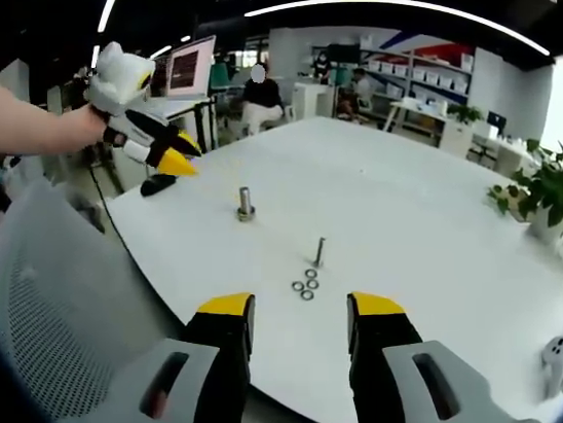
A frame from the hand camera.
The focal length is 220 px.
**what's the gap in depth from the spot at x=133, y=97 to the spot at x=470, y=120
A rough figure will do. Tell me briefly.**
178 cm farther.

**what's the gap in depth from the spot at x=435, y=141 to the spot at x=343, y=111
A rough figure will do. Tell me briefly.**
74 cm farther.

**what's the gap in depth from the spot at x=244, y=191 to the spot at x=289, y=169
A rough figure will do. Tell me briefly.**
22 cm farther.

